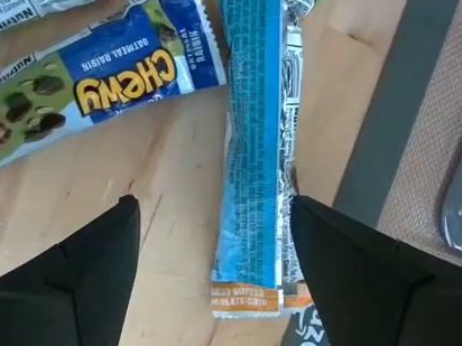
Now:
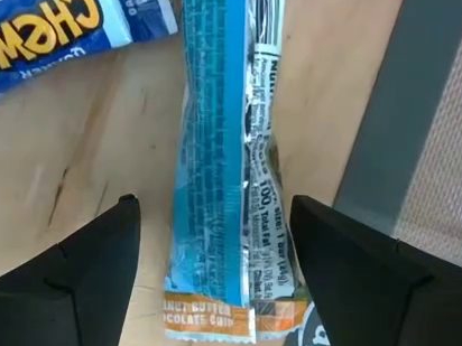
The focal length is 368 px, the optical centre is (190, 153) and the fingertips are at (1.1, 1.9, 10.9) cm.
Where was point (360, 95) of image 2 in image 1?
[351, 133]
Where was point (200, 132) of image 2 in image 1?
[246, 161]
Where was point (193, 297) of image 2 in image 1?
[234, 284]
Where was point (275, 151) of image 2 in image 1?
[294, 172]
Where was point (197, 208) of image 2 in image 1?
[242, 215]
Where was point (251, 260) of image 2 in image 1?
[282, 252]
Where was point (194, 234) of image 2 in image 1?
[239, 235]
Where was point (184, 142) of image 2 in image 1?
[232, 167]
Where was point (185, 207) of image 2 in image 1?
[232, 215]
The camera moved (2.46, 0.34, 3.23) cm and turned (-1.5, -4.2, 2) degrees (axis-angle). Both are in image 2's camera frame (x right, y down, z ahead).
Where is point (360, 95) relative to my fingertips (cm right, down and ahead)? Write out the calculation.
Same point in image 1: (351, 133)
Lens distortion: small
With the camera's turn undone = (351, 133) rotated by (1.5, 4.2, -2) degrees = (384, 116)
Parallax in x = 384 − 360 = 24 px
Pixels from centre = 384 − 190 = 194 px
Depth = (focal length × move right − pixels from centre × move ahead) / parallax = (368 × 2.46 − 194 × 3.23) / 24 = (905.28 − 626.62) / 24 = 278.66 / 24 = 11.6 cm
Right of the camera = (x − centre x) × depth / focal length = (360 − 190) × 11.6 / 368 = 5.4 cm
Down from the camera = (y − centre y) × depth / focal length = (95 − 153) × 11.6 / 368 = -1.8 cm
From the fingertips = (right, down, depth) − fingertips = (5.4, -1.8, 11.6) − (1.1, 1.9, 10.9) = (4.3, -3.7, 0.7) cm
Between the fingers? no
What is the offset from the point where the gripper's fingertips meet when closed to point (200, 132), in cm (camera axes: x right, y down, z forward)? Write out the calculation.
Same point in image 1: (246, 161)
Lens distortion: small
With the camera's turn undone = (246, 161) rotated by (1.5, 4.2, -2) degrees = (274, 149)
Parallax in x = 274 − 200 = 74 px
Pixels from centre = 274 − 190 = 84 px
Depth = (focal length × move right − pixels from centre × move ahead) / parallax = (368 × 2.46 − 84 × 3.23) / 74 = (905.28 − 271.32) / 74 = 633.96 / 74 = 8.6 cm
Right of the camera = (x − centre x) × depth / focal length = (200 − 190) × 8.6 / 368 = 0.2 cm
Down from the camera = (y − centre y) × depth / focal length = (132 − 153) × 8.6 / 368 = -0.5 cm
From the fingertips = (right, down, depth) − fingertips = (0.2, -0.5, 8.6) − (1.1, 1.9, 10.9) = (-0.9, -2.4, -2.3) cm
Between the fingers? no
